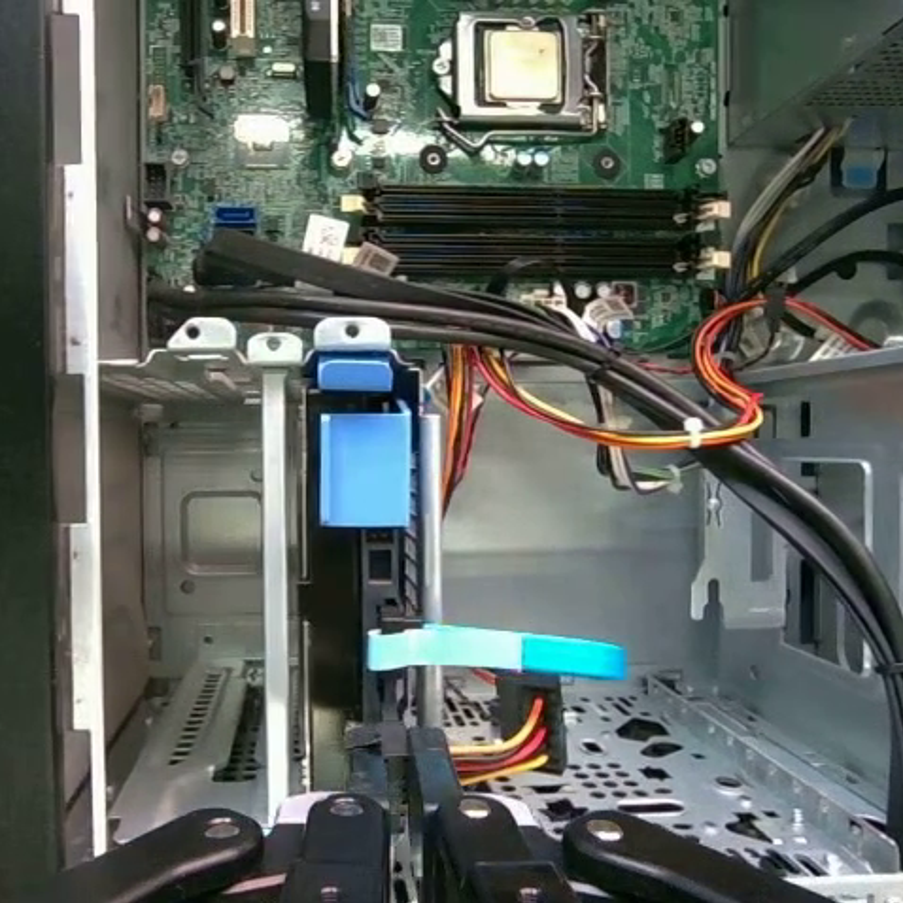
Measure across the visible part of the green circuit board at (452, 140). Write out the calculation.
True span ~ 24.5 cm
Edges: (146, 140), (718, 140)
Span in the image = 718 - 146 = 572 px
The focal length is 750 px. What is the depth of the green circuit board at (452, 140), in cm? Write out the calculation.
Distance = focal length * true span / span in the image = 750 * 24.5 / 572 = 32.1 cm
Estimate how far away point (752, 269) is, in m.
0.313
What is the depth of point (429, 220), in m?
0.306
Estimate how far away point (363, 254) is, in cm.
25.4
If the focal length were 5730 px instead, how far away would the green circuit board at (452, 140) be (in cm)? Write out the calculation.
Distance = focal length * true span / span in the image = 5730 * 24.5 / 572 = 245.4 cm
